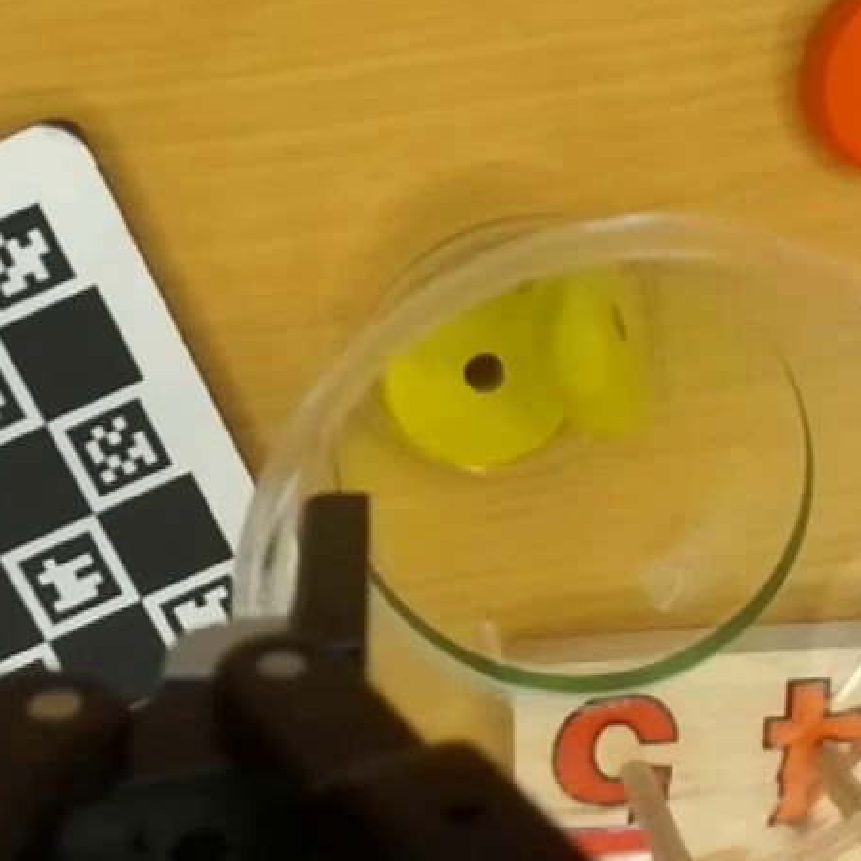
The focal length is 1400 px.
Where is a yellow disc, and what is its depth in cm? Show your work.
Location: (467, 387)
Opposite edges: (401, 430), (548, 356)
Size in the image = sqrt((548 - 401)^2 + (430 - 356)^2) = 165 px
Physical size: about 3.0 cm
Distance = focal length * physical size / size in the image = 1400 * 3.0 / 165 = 25.5 cm
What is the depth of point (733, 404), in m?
0.28
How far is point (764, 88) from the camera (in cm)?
25.9
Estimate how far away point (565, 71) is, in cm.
25.5
